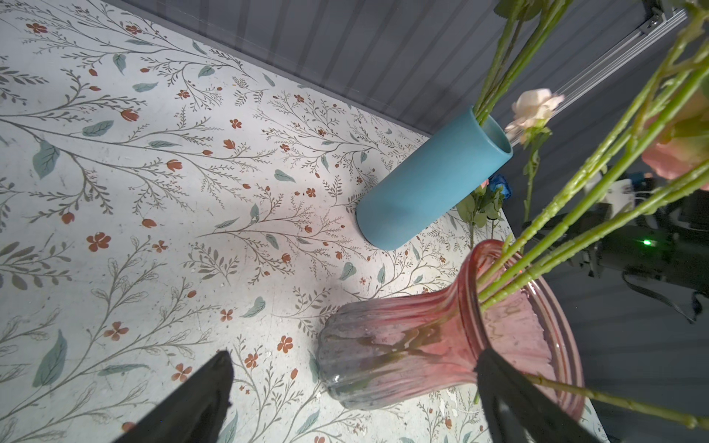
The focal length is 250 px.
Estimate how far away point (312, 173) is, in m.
0.403
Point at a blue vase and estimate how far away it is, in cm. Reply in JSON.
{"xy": [466, 151], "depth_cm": 26.3}
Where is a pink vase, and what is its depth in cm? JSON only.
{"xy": [400, 348], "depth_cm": 19.6}
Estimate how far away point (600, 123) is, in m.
0.591
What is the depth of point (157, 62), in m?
0.342
